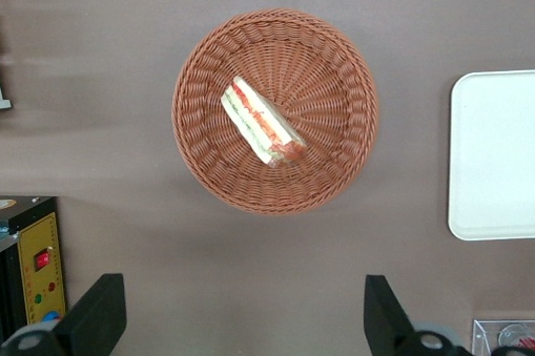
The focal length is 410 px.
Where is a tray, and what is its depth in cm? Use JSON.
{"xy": [533, 150], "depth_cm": 62.9}
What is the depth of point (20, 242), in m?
0.57
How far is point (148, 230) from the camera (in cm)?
67.6
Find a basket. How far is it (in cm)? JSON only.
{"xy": [338, 71], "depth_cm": 60.0}
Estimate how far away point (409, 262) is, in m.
0.67
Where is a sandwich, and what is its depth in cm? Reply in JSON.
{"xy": [261, 121], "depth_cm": 53.6}
